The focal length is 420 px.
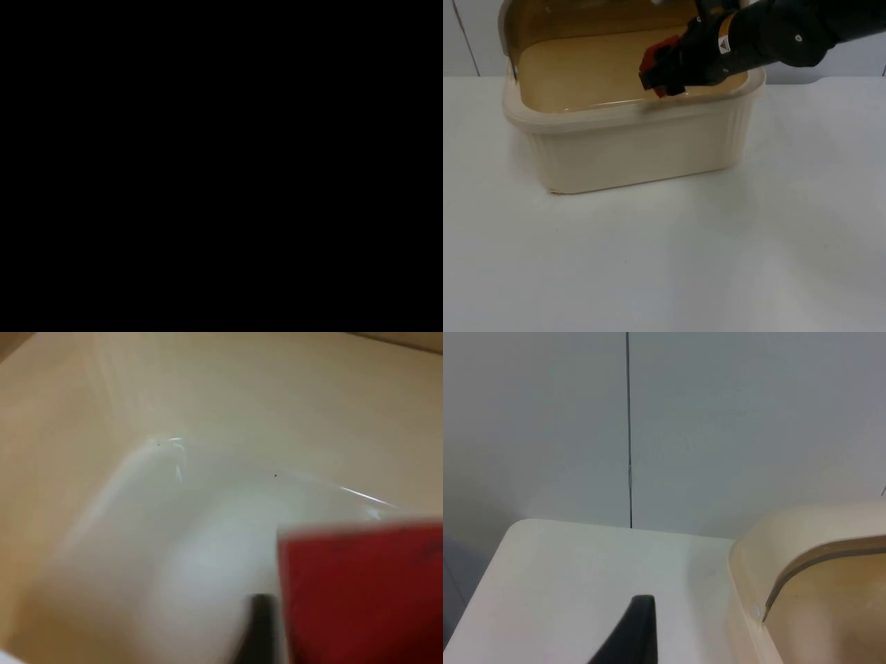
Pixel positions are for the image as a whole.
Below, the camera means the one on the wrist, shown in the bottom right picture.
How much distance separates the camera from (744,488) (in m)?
0.687

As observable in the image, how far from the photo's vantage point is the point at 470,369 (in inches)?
23.08

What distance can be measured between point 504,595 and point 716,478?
373 mm

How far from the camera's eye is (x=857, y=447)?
2.030 feet

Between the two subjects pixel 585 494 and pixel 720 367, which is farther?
pixel 585 494

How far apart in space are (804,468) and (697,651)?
314 millimetres

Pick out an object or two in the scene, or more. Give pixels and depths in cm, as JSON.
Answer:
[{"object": "grey partition wall", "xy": [720, 422], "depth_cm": 60.8}]

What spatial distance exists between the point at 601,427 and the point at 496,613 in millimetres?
311

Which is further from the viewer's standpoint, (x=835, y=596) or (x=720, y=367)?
(x=835, y=596)

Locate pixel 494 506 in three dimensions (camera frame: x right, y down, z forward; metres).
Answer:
(-0.309, 0.002, 0.766)

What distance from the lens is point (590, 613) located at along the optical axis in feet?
2.066

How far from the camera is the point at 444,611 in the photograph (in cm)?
102.9

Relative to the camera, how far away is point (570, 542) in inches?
29.18

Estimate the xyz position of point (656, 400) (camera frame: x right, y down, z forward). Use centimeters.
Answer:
(-1.5, -14.7, 59.3)

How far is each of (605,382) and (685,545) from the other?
12.35 inches

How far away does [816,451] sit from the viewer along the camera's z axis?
0.629 m

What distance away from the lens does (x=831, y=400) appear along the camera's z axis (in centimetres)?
57.2
